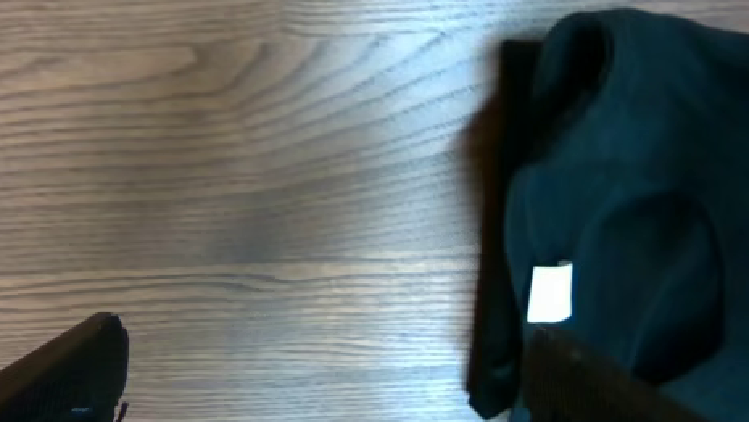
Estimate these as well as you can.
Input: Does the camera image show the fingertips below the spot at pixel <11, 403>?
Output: no
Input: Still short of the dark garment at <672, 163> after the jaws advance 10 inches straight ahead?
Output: no
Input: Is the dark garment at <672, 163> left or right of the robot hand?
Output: right
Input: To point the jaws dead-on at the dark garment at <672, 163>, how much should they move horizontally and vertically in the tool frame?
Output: right: 7.4 inches and down: 2.2 inches
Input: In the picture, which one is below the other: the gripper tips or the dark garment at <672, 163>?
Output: the gripper tips
